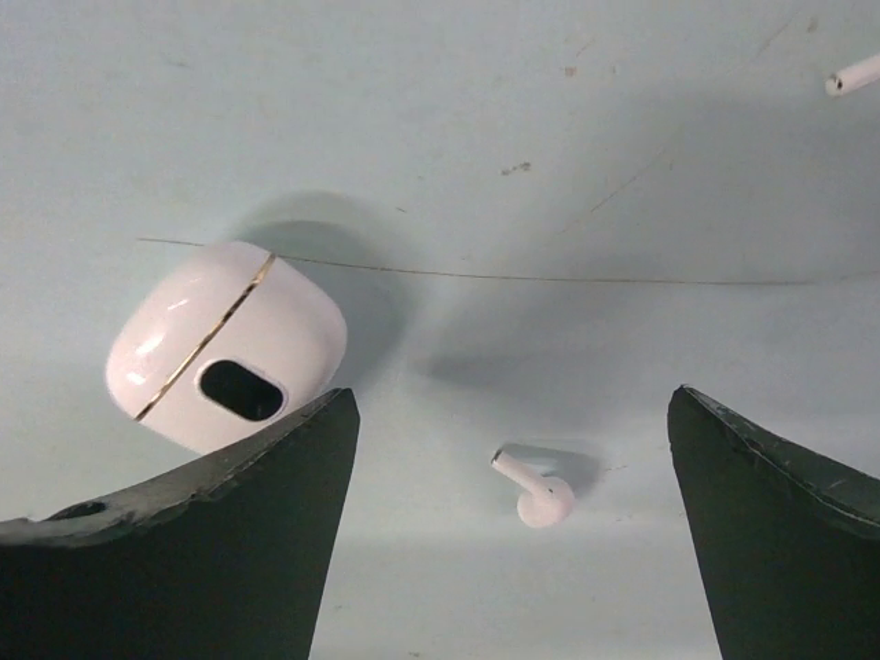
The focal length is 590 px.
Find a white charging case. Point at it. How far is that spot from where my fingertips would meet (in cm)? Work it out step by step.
Where the fingertips would meet: pixel (511, 400), depth ≈ 14.9 cm
White charging case: pixel (231, 343), depth ≈ 13.5 cm
Ahead = object depth - fingertip depth = 13.5 - 14.9 = -1.4 cm
Right of the fingertips ≈ -6.4 cm
Down from the fingertips ≈ -1.5 cm
Straight-line distance = sqrt(ahead^2 + right^2 + down^2) = sqrt((-1.4)^2 + (-6.4)^2 + (-1.5)^2) = 6.7 cm
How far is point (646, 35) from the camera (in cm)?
14.2
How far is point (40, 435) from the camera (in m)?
0.158
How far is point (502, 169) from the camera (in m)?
0.150
